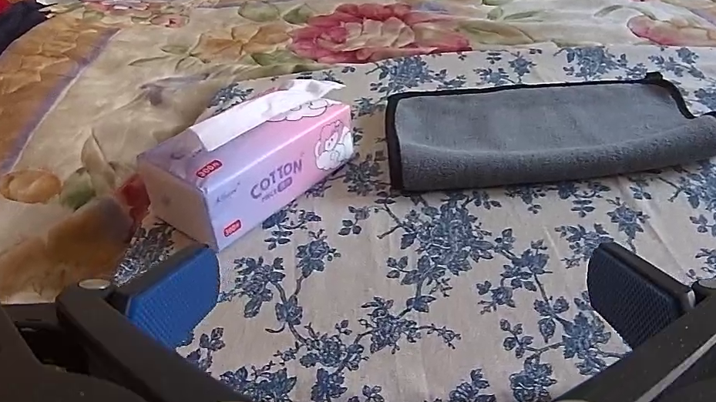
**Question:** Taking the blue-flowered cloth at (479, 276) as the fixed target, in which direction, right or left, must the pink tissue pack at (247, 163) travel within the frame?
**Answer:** right

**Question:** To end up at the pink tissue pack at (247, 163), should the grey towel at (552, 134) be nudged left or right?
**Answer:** left

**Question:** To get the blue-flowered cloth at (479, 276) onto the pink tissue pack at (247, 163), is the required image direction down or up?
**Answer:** up

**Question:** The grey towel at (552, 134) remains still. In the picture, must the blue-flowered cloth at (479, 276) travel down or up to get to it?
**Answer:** up

